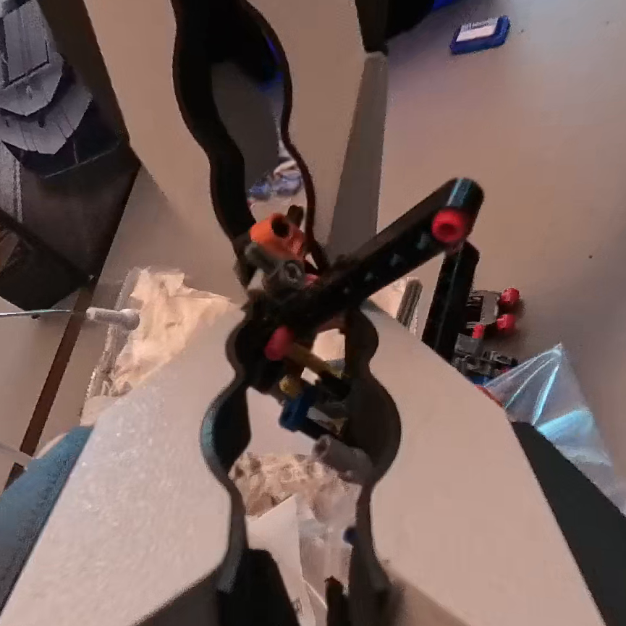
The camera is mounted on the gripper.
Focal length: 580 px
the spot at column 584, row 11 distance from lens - 37.8 cm.
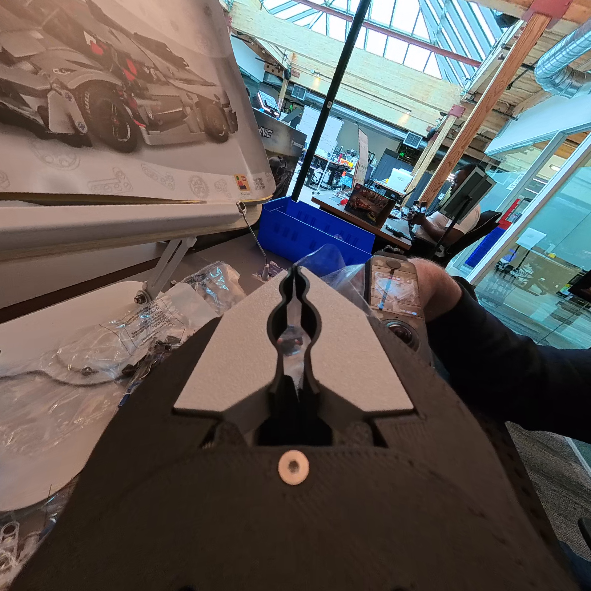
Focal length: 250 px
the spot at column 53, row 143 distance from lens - 12.1 cm.
